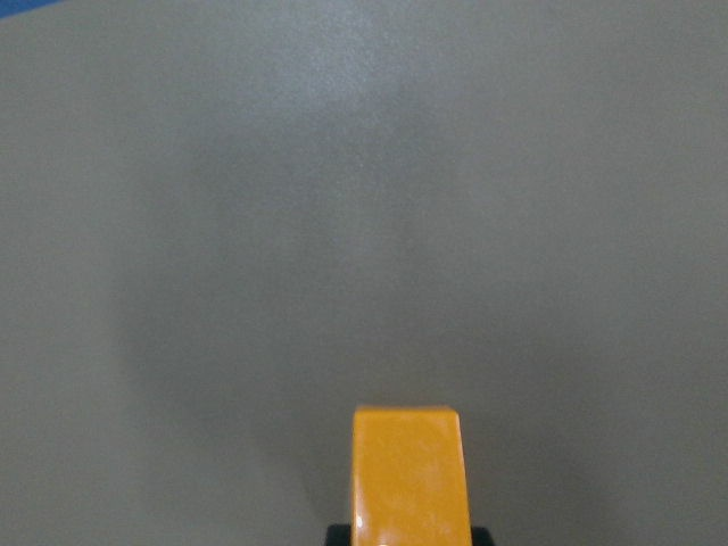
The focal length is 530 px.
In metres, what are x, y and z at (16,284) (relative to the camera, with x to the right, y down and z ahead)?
(-0.129, 0.005, 0.194)

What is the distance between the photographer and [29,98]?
0.674ft

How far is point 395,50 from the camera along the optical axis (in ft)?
0.653

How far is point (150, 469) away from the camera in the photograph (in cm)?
18.0

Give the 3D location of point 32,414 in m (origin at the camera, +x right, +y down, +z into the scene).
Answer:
(-0.118, 0.051, 0.186)

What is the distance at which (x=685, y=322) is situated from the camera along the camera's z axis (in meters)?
0.177

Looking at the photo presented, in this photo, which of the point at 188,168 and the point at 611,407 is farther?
the point at 188,168

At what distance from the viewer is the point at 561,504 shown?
6.70 inches

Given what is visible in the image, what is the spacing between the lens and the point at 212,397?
0.183 metres

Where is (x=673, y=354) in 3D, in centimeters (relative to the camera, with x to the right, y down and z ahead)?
(10.3, 2.8, 17.6)

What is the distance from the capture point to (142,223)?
0.638 feet

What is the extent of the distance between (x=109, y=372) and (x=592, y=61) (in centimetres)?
20.8

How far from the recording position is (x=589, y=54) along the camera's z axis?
0.637 feet

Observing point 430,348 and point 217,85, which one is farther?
point 217,85

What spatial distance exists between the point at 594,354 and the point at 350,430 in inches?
3.39

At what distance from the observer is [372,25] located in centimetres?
20.1

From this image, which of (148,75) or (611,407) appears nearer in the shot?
(611,407)

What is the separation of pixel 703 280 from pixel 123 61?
228 millimetres

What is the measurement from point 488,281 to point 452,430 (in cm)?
5.8

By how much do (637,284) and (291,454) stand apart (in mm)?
131

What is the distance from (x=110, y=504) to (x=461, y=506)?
0.396 feet
